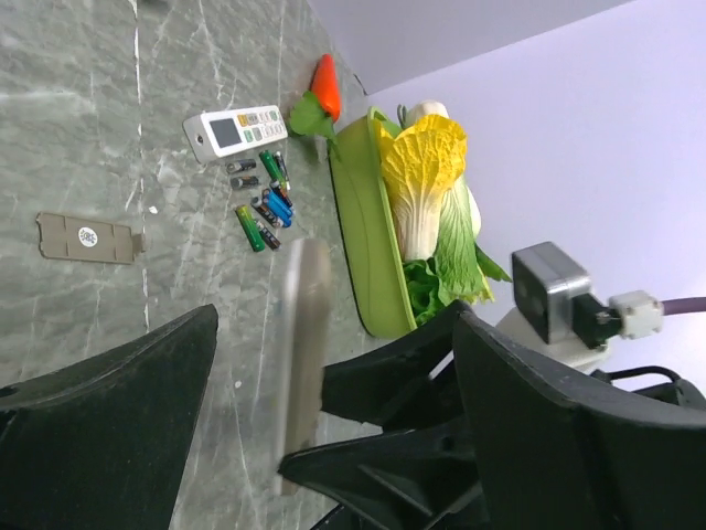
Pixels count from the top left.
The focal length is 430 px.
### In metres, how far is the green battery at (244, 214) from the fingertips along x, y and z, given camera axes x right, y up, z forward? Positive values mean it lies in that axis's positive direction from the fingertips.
(-0.088, 0.064, 0.228)

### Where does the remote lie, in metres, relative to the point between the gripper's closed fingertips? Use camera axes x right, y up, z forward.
(-0.098, 0.128, 0.203)

